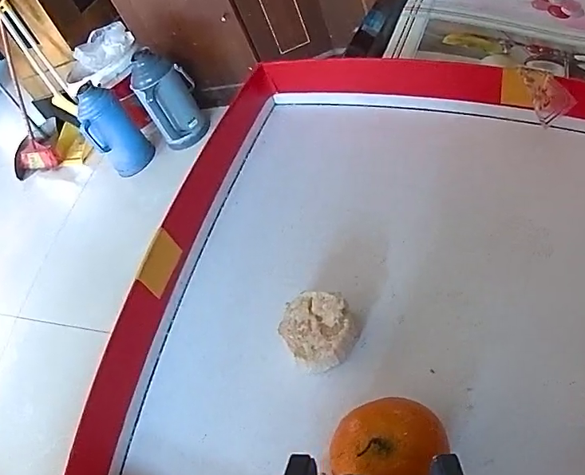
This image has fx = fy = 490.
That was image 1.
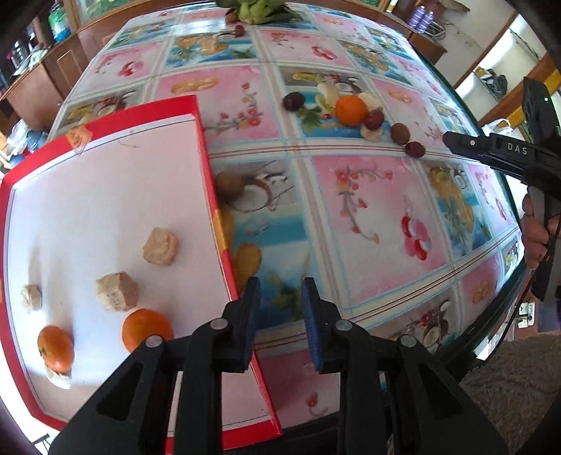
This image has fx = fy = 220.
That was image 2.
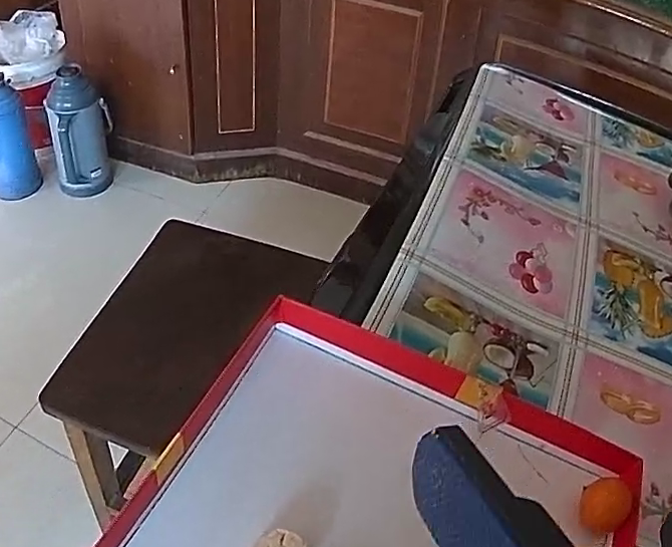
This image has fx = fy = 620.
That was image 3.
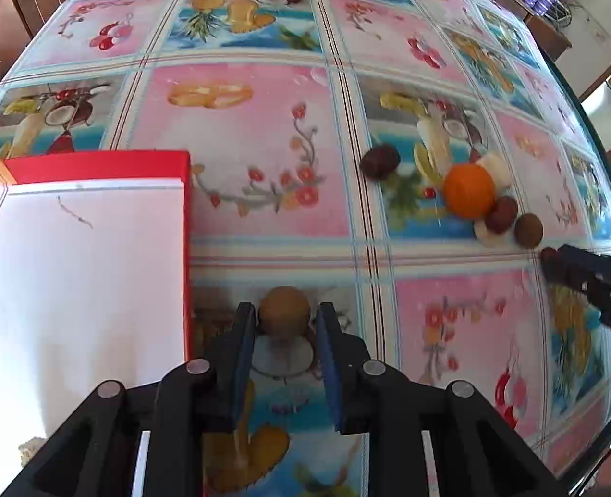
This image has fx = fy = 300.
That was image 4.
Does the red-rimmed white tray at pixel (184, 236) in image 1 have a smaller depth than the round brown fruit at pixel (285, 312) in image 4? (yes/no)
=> no
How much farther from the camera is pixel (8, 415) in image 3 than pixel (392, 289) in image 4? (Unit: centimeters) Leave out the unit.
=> 95
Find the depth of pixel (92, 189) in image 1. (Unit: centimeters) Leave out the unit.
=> 170
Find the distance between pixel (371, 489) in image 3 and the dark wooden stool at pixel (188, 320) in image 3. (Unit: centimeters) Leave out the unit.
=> 48
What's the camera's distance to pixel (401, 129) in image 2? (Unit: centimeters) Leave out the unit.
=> 19
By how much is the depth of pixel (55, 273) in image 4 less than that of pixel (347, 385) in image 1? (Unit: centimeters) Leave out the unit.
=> 6
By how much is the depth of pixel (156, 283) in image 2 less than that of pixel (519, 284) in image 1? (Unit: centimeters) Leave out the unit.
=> 5
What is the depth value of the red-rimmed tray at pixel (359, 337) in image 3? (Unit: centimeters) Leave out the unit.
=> 37
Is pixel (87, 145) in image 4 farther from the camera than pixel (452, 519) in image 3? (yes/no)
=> yes
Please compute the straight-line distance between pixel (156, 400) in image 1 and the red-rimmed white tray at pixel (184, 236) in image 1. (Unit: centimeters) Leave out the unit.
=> 7
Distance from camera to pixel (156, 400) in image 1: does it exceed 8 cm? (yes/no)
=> yes
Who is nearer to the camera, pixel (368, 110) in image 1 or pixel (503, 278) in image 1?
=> pixel (503, 278) in image 1
